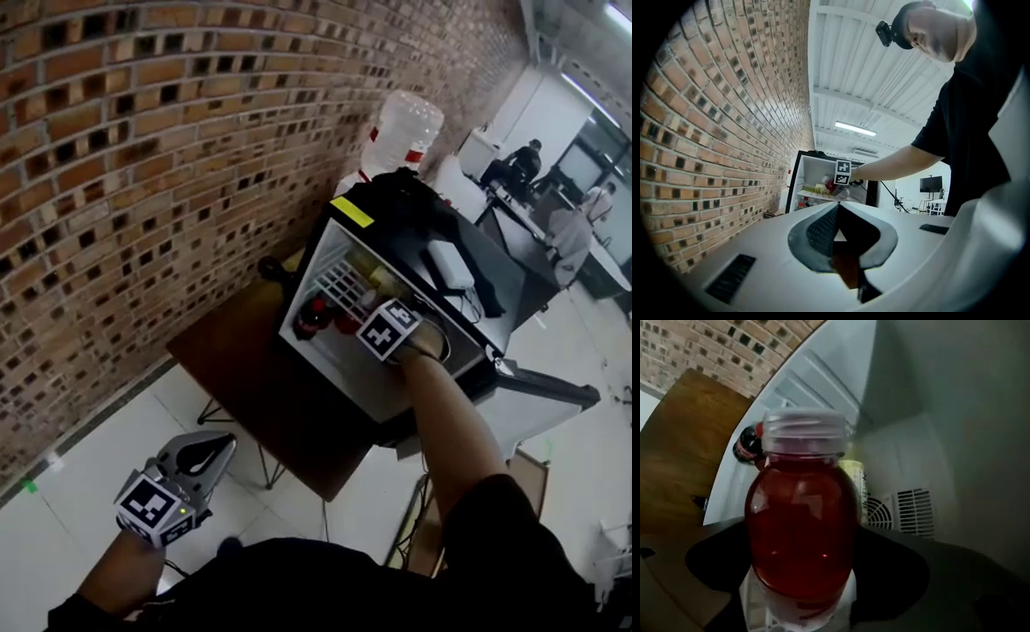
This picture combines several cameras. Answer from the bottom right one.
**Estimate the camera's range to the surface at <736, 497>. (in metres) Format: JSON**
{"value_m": 0.264}

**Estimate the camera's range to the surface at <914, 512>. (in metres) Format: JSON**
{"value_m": 0.191}

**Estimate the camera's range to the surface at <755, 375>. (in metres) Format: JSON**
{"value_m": 0.457}

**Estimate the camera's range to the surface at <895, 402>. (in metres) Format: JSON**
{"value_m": 0.194}

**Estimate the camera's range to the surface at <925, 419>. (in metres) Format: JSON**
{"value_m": 0.201}

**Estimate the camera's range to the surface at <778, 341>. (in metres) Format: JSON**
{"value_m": 0.328}

